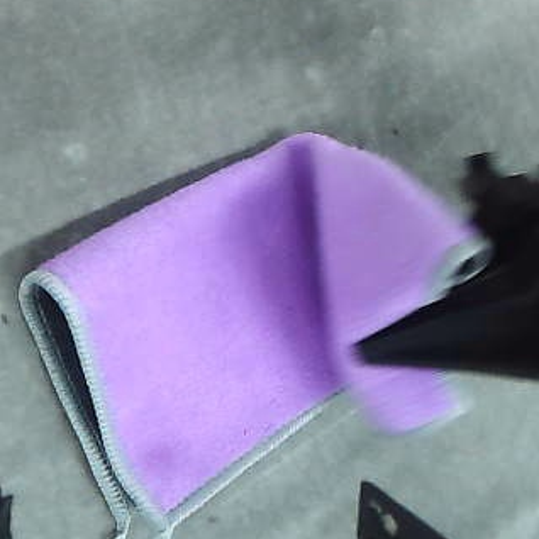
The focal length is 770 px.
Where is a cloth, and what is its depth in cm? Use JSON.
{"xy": [197, 327], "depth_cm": 30.9}
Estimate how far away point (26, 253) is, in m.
0.289
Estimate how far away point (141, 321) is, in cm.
29.2
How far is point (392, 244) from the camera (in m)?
0.290
